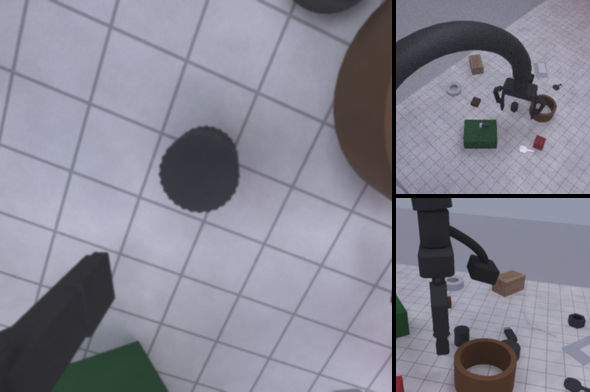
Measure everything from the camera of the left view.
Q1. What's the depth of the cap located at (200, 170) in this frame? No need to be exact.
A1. 11 centimetres

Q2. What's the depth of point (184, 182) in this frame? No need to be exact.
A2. 11 centimetres

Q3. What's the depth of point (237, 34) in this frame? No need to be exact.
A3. 12 centimetres

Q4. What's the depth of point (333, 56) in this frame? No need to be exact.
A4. 12 centimetres

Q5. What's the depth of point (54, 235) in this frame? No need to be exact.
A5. 16 centimetres

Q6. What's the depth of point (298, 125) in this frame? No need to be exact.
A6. 13 centimetres

